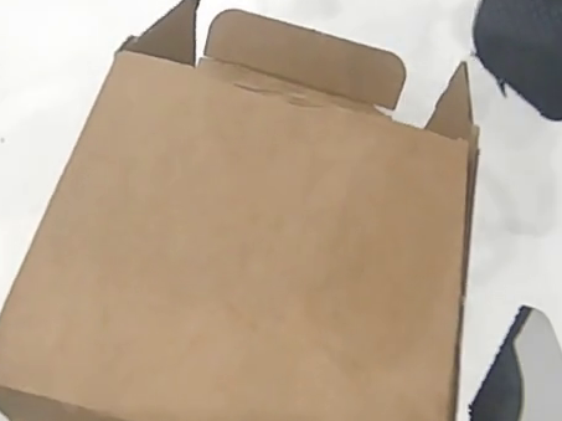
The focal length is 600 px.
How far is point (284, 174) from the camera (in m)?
0.118
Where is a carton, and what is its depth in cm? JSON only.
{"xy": [232, 313], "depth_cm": 10.1}
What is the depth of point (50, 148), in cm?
21.7
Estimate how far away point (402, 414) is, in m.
0.099
